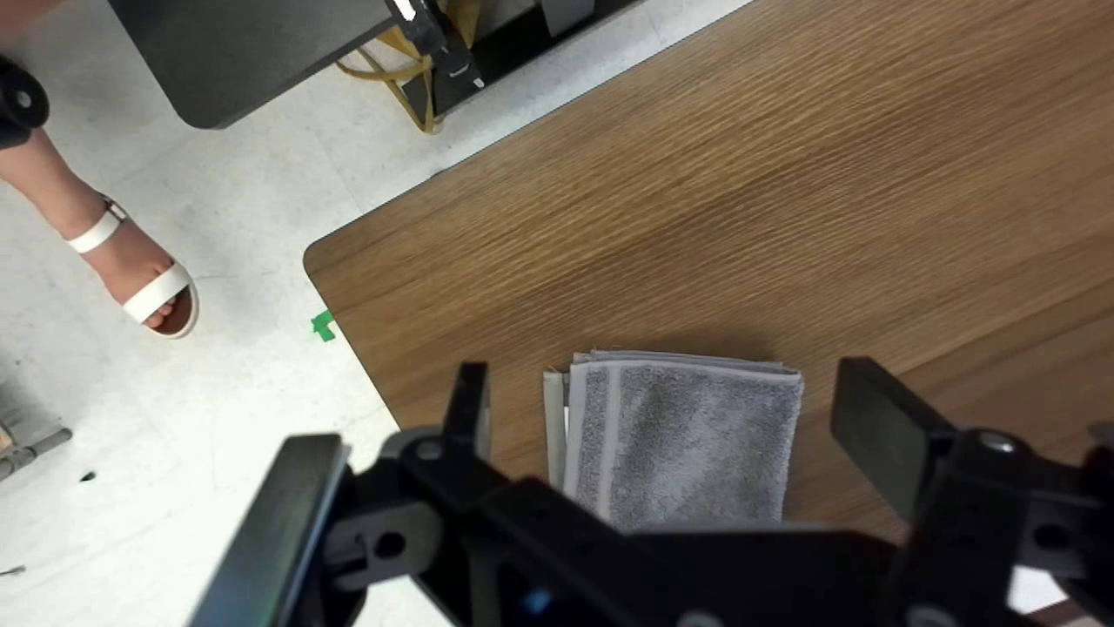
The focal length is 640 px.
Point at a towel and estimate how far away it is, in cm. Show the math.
Pixel: (695, 436)
Opposite edges: (565, 436), (790, 452)
Apparent size = √((790 - 565)² + (452 - 436)²) = 226 px
Real size ≈ 17.0 cm
Depth = focal length · real size / apparent size = 640 · 17.0 / 226 = 48.1 cm
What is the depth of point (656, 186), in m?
0.459
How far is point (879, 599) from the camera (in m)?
0.073
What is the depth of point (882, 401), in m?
0.138
